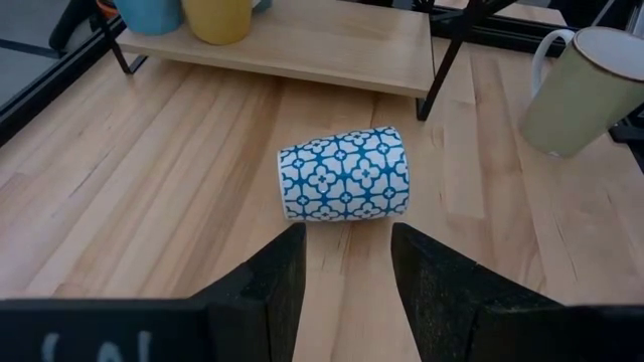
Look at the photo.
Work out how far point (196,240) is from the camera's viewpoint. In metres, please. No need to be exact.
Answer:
Around 0.30 metres
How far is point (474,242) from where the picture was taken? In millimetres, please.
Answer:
Around 319 millimetres
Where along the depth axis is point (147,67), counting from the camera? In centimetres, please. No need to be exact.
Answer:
Around 45 centimetres
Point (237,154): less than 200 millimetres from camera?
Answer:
Nope
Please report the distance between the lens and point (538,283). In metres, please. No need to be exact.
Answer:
Around 0.30 metres
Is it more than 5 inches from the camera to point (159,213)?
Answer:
Yep
